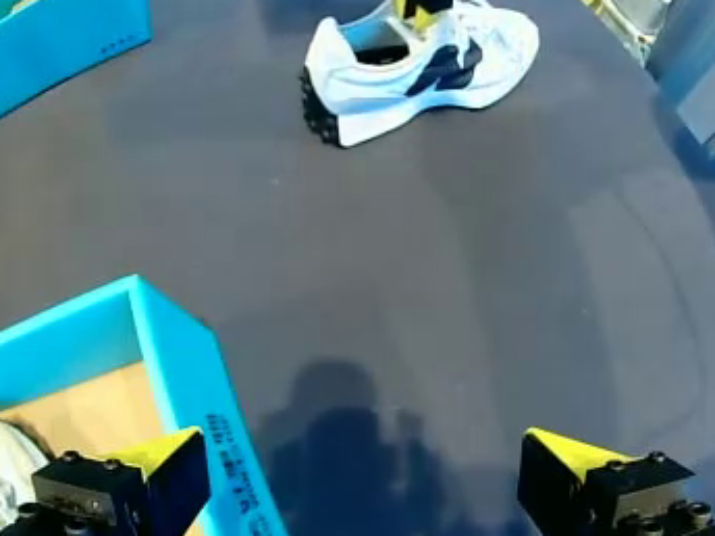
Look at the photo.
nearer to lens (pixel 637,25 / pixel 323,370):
pixel 323,370
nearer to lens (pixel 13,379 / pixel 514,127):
pixel 13,379
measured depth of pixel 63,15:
37.8 centimeters
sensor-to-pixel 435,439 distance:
33.0 centimeters
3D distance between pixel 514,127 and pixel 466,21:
12.7 centimeters
